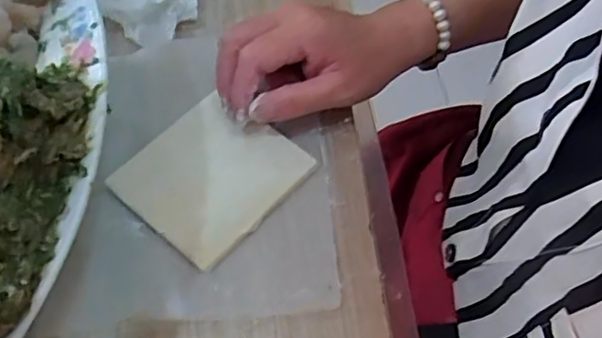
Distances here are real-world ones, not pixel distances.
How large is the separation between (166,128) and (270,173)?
3.19 inches

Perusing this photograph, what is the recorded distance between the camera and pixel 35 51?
35.3 cm

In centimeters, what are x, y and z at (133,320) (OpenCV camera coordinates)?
(-9.6, 8.6, 36.2)

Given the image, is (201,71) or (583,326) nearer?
(583,326)

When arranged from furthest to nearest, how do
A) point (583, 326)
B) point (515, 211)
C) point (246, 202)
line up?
point (246, 202), point (515, 211), point (583, 326)

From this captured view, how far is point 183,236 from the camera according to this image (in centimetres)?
38.5

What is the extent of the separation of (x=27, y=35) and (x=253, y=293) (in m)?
0.19

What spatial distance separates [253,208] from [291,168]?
37 millimetres

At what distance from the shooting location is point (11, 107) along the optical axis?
0.865ft

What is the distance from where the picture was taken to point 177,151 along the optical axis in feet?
1.37

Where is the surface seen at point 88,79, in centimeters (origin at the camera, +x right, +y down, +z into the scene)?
(-10.9, -4.6, 32.5)

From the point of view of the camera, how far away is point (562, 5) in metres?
0.32

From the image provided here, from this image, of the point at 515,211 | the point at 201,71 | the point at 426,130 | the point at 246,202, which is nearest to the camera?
the point at 515,211

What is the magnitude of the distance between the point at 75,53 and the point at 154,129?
0.331 feet

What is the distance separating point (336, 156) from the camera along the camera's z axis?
1.348 feet

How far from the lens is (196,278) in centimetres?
37.7

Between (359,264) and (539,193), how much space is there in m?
0.11

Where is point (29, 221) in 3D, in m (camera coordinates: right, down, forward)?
(-0.115, 0.022, 0.270)

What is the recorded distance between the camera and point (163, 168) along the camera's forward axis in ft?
1.36

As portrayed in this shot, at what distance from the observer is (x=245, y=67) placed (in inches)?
15.35

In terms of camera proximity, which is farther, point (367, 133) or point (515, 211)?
point (367, 133)

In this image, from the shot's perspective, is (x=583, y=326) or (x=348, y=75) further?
(x=348, y=75)

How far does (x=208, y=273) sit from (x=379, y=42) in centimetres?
18.1
